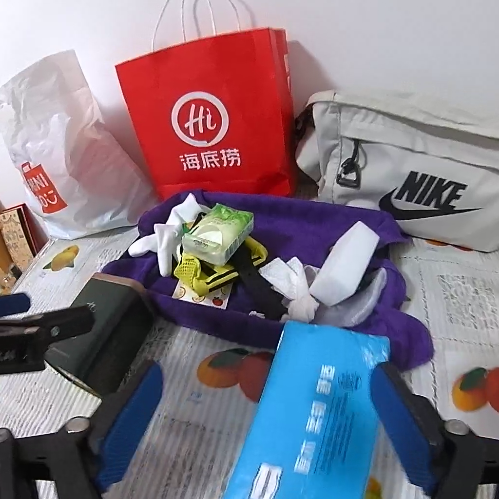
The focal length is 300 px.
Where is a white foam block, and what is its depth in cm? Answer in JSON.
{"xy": [346, 265], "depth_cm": 27.6}
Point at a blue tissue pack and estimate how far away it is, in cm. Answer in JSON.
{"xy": [305, 459], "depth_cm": 16.6}
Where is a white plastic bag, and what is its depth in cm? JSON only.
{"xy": [83, 182], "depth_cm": 37.8}
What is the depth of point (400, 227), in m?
0.376
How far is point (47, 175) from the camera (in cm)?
34.9
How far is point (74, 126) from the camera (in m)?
0.329
